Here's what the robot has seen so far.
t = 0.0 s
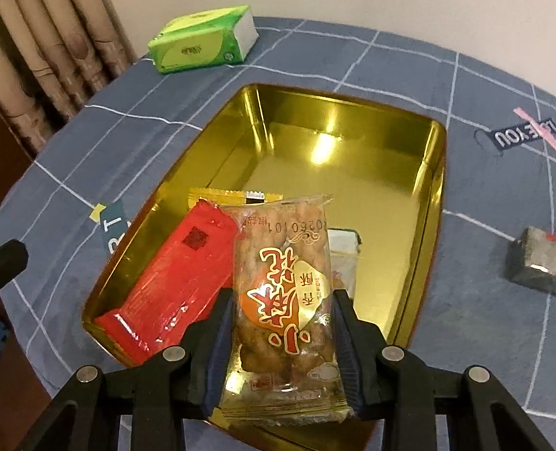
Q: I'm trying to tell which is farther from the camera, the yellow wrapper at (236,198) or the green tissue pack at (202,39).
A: green tissue pack
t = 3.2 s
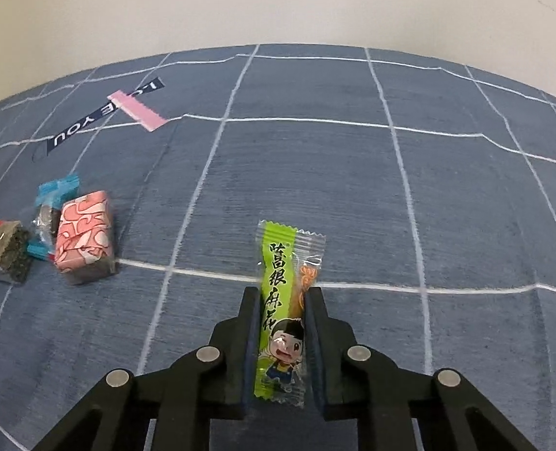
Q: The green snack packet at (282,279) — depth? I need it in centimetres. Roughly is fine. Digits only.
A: 12
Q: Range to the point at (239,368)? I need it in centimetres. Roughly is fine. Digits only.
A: 7
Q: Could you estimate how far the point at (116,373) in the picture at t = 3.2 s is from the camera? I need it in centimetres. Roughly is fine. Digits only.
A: 7
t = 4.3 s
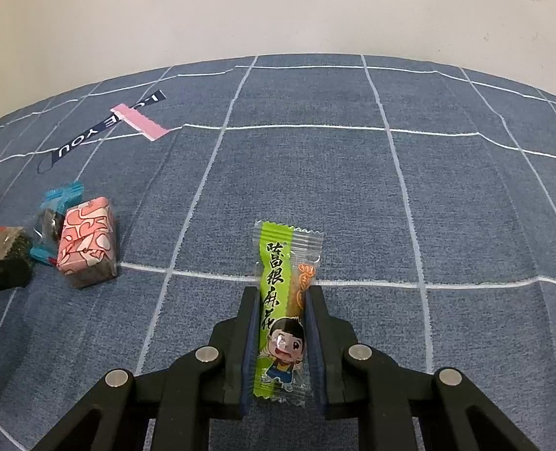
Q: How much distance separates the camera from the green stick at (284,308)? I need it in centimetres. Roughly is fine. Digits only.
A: 11
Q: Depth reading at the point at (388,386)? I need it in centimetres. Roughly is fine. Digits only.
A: 6
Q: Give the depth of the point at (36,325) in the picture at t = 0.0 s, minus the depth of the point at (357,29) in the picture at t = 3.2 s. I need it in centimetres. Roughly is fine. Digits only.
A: -8
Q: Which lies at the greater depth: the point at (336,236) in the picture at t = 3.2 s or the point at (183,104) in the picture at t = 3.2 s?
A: point at (183,104) in the picture at t = 3.2 s
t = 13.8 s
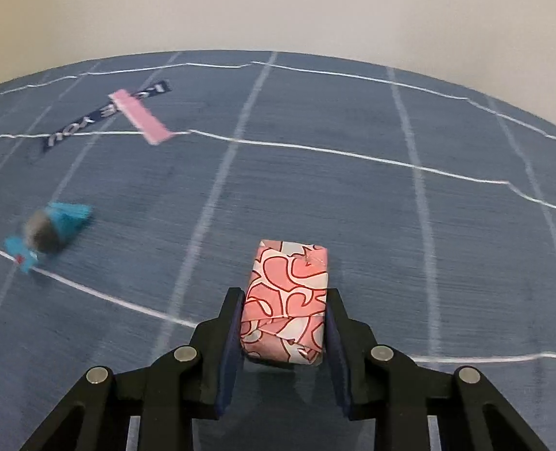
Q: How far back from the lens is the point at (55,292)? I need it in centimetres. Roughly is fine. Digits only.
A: 13
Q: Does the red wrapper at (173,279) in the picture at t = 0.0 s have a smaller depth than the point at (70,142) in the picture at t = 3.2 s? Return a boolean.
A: true
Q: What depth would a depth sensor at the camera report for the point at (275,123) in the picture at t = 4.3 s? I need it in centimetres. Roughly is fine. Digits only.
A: 22
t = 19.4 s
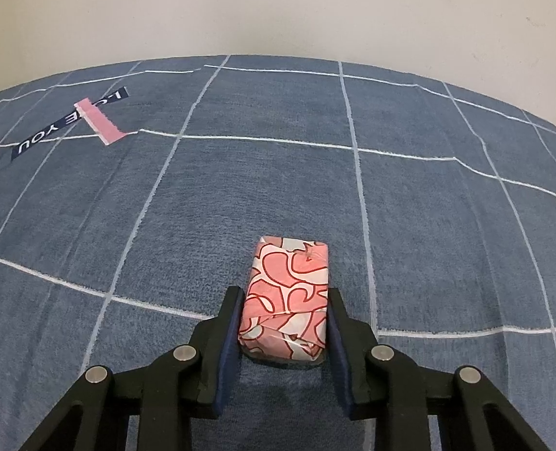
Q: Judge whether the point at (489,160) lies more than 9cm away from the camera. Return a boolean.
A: true
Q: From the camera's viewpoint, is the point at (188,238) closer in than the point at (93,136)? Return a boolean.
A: true
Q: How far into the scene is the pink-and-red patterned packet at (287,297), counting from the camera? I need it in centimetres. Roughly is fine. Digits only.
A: 11
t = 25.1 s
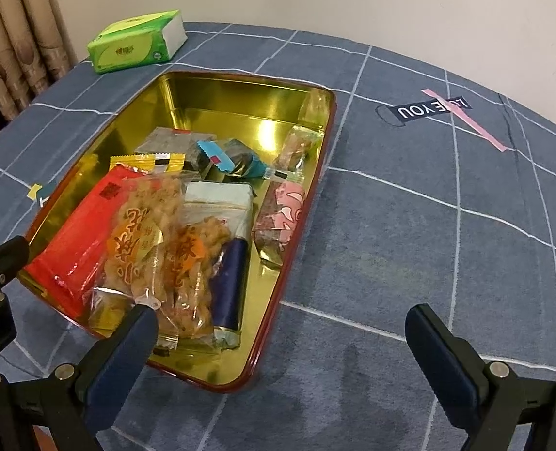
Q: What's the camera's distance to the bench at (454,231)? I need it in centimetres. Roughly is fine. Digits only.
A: 22
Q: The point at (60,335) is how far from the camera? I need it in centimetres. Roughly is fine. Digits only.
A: 16
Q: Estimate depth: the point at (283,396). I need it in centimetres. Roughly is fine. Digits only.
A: 15
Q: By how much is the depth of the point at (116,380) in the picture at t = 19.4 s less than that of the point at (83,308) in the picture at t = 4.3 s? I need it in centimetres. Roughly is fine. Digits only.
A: 7
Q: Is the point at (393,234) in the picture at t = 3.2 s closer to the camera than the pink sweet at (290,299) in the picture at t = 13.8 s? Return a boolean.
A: false
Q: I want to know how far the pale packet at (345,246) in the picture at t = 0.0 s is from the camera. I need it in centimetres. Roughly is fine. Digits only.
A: 19
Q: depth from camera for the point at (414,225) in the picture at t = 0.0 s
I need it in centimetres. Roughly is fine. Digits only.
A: 21
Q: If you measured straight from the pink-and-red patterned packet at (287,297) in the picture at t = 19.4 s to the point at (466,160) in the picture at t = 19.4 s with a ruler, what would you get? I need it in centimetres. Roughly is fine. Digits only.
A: 19
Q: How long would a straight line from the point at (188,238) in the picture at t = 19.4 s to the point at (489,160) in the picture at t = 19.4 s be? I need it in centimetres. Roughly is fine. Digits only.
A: 24
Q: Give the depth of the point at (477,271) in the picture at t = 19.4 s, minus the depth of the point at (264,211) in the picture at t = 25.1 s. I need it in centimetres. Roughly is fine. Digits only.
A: -5
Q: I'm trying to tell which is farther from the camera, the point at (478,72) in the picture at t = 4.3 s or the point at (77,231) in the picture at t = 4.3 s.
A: point at (478,72) in the picture at t = 4.3 s
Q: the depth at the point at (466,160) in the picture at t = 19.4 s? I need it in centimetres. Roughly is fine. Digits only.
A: 20
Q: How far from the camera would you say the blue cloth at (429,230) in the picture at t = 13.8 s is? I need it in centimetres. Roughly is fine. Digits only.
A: 16
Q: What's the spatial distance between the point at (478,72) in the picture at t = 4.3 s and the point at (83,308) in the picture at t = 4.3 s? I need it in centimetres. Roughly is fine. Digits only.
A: 46
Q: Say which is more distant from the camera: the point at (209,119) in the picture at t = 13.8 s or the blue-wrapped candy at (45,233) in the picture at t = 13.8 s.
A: point at (209,119) in the picture at t = 13.8 s
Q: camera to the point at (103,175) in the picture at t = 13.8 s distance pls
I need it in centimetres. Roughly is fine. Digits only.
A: 18
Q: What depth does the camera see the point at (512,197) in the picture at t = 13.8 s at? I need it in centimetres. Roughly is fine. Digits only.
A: 17
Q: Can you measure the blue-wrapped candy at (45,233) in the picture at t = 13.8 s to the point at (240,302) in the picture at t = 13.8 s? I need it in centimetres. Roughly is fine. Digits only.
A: 12
